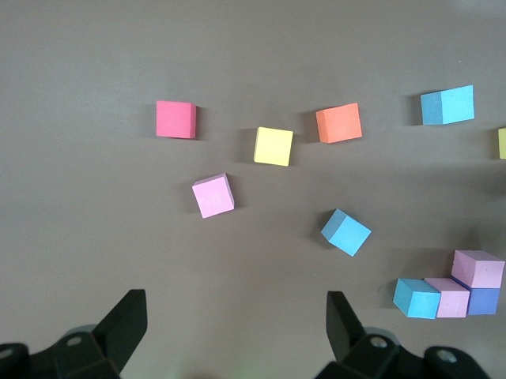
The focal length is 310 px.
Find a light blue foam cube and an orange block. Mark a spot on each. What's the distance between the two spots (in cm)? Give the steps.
Light blue foam cube: pixel (343, 230), depth ~ 58.1 cm
Orange block: pixel (337, 122), depth ~ 54.2 cm
Gap in the image plane ~ 19.8 cm
Depth gap = 58.1 - 54.2 = 3.9 cm
Straight-line distance = sqrt(gap in the image plane**2 + depth gap**2) = sqrt(19.8**2 + 3.9**2) = 20.2 cm
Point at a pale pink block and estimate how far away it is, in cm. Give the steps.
Position in the image: (454, 302)
Edges: (447, 278), (447, 317)
Size in pixels = 317 - 278 = 39 px
True size ~ 8.2 cm
Depth = focal length * true size / size in pixels = 310 * 8.2 / 39 = 65.2 cm
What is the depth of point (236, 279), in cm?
65.3
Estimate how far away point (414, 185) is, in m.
0.638
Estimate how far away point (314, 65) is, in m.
0.580
